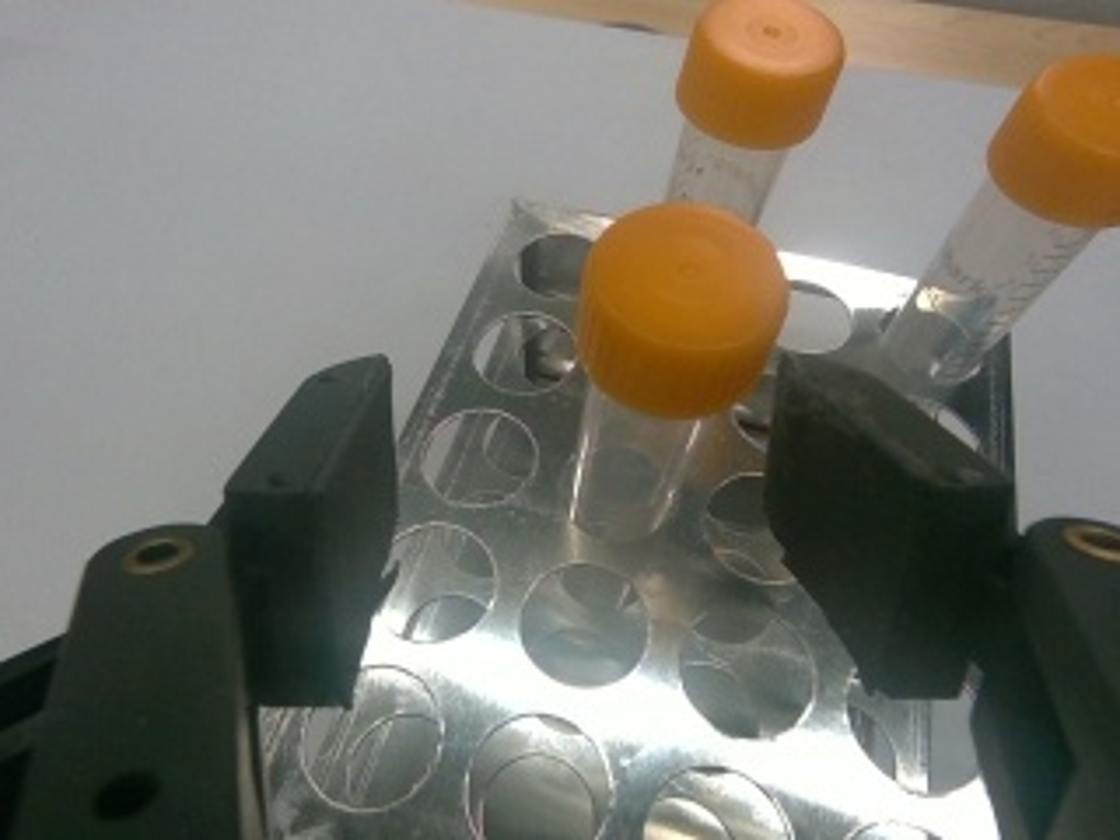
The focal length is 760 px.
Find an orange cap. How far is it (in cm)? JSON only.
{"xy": [1097, 138], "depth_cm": 9.1}
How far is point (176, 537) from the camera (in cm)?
7.2
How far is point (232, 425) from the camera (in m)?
0.22
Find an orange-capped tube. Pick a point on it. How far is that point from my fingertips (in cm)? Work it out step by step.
Where the fingertips would meet: at (588, 464), depth: about 11.2 cm
Orange-capped tube: at (761, 61), depth: about 9.9 cm
Ahead = object depth - fingertip depth = 9.9 - 11.2 = -1.3 cm
Right of the fingertips: about 2.2 cm
Down from the fingertips: about -5.3 cm
Total distance = sqrt(ahead^2 + right^2 + down^2) = sqrt((-1.3)^2 + 2.2^2 + (-5.3)^2) = 5.9 cm
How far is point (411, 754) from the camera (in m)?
0.10
